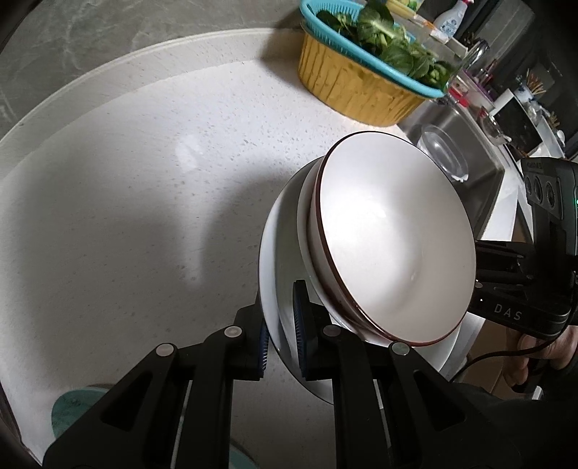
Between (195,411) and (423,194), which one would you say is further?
(423,194)

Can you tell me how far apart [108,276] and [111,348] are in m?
0.075

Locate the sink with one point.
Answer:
(466,144)

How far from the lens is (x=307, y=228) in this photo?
0.384 feet

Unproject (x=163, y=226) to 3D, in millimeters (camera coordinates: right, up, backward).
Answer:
(-126, 8, -210)

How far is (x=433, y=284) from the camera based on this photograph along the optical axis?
142mm

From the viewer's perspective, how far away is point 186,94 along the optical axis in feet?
0.915

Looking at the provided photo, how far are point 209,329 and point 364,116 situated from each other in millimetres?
389

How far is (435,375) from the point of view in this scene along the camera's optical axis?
0.158 ft

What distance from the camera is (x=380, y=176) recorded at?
15.5 cm

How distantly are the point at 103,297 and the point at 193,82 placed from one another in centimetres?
34.6

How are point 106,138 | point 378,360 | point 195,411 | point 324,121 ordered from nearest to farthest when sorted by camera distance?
1. point 195,411
2. point 378,360
3. point 106,138
4. point 324,121

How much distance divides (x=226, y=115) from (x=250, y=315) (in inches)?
11.26

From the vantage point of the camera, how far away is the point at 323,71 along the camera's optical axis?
28.8 centimetres

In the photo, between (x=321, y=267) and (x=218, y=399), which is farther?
(x=321, y=267)

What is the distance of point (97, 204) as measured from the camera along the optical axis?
0.195 m

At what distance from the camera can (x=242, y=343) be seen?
7.3cm

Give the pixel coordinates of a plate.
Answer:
[285,260]

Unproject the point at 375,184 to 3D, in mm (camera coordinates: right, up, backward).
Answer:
(69, 38, -156)
